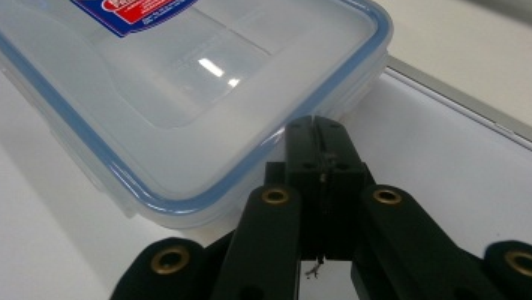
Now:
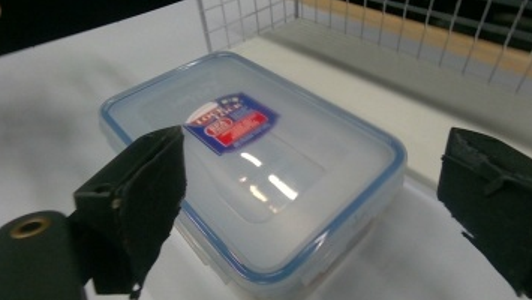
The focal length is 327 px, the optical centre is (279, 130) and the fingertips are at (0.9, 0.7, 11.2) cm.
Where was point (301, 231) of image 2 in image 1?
[238, 137]
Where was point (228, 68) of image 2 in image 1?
out of view
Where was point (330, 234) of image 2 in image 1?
[282, 137]
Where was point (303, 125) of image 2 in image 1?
out of view
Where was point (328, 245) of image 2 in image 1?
[281, 152]
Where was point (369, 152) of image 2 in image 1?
[340, 23]
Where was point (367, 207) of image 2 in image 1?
[336, 99]
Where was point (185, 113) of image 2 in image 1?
out of view
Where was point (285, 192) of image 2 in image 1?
[219, 81]
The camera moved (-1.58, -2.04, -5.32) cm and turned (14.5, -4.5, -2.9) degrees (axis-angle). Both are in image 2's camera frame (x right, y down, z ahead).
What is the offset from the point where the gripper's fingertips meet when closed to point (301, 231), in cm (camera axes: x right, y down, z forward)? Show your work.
In image 1: (238, 137)
Lens distortion: small
With the camera's turn undone = (238, 137) rotated by (-14.5, 4.5, 2.9) degrees = (261, 220)
Disparity in x = 261 - 301 = -40 px
Pixels from centre = 261 - 279 = -18 px
Depth = (focal length × move right - pixels from centre × move ahead) / disparity = (327 × (-1.58) - (-18) × (-5.32)) / (-40) = (-516.66 - 95.76) / (-40) = -612.42 / (-40) = 15.3 cm
Right of the camera = (x - centre x) × depth / focal length = (301 - 279) × 15.3 / 327 = 1.0 cm
Down from the camera = (y - centre y) × depth / focal length = (231 - 130) × 15.3 / 327 = 4.7 cm
Offset = (right, down, depth) - fingertips = (1.0, 4.7, 15.3) - (0.9, 0.7, 11.2) = (0.1, 4.0, 4.1) cm
Would the fingertips close on that exact spot? no
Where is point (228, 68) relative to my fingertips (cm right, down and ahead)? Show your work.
In image 1: out of view, so can't triangulate
Depth by eye ≈ 26.8 cm
Right of the camera = (x - centre x) × depth / focal length = (228 - 279) × 26.8 / 327 = -4.2 cm
Down from the camera = (y - centre y) × depth / focal length = (68 - 130) × 26.8 / 327 = -5.1 cm
Offset = (right, down, depth) - fingertips = (-4.2, -5.1, 26.8) - (0.9, 0.7, 11.2) = (-5.1, -5.8, 15.6) cm
Would the fingertips close on that exact spot? no
